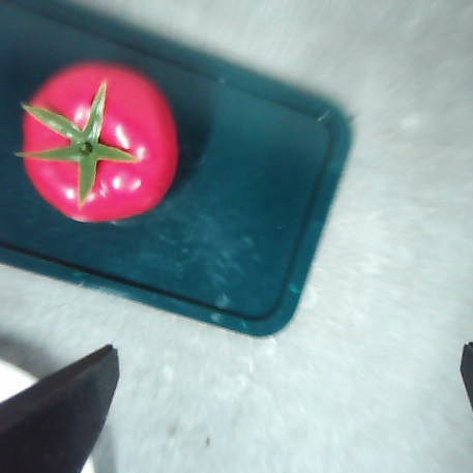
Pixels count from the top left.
left/right shift for the dark tray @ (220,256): 0.046 m to the left
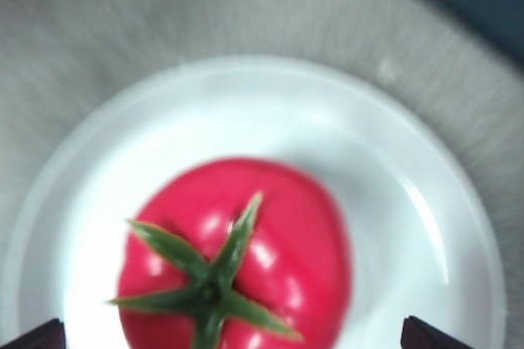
left/right shift for the tomato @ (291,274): 0.015 m to the right
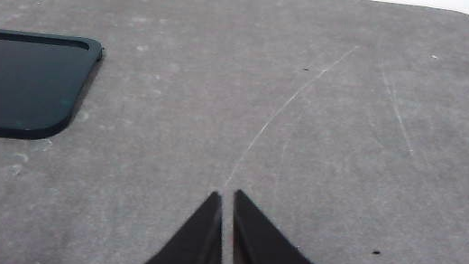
left/right shift for the black tray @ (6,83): 0.190 m to the left
